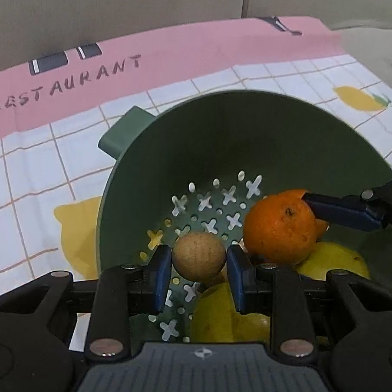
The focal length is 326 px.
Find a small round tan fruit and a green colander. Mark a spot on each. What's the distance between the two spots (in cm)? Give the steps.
Small round tan fruit: at (200, 256), depth ≈ 14.6 cm
Green colander: at (288, 129), depth ≈ 22.5 cm
Difference across the image ≈ 9.4 cm
Depth difference = 22.5 - 14.6 = 7.9 cm
Total distance = sqrt(difference across the image^2 + depth difference^2) = sqrt(9.4^2 + 7.9^2) = 12.3 cm
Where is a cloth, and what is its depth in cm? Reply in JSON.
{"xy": [6, 164], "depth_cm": 23.7}
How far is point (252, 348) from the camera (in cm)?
6.1
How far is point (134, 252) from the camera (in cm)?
18.4
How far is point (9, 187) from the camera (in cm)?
22.6
